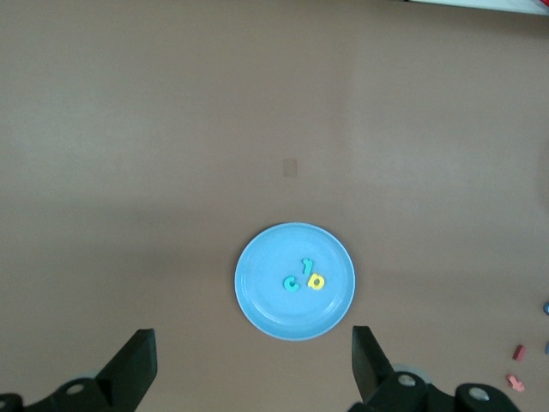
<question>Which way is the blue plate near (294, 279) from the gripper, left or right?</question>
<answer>Right</answer>
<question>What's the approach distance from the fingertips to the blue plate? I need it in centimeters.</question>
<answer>About 39.3 centimeters</answer>
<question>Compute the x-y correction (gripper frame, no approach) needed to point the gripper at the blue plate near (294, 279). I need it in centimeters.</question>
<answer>Right: 3.9 centimeters / down: 9.1 centimeters</answer>
